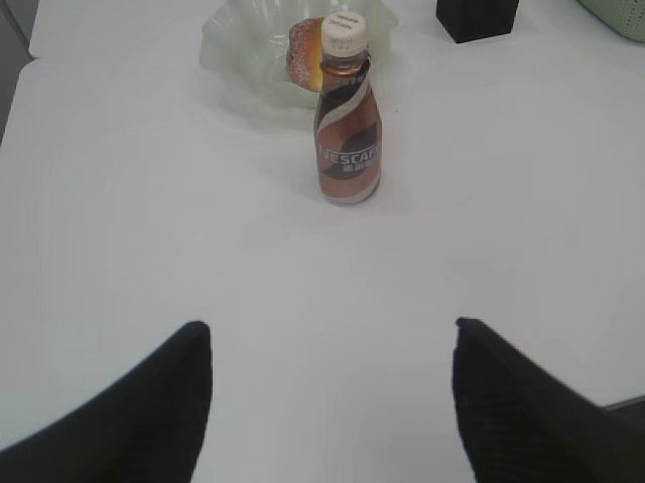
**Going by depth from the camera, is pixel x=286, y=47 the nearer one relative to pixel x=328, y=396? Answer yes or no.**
No.

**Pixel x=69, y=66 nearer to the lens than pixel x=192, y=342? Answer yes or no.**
No.

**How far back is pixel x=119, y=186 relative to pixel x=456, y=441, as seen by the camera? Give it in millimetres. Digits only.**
165

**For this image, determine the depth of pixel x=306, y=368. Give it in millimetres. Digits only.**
360

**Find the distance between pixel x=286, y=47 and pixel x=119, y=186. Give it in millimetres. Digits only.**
271

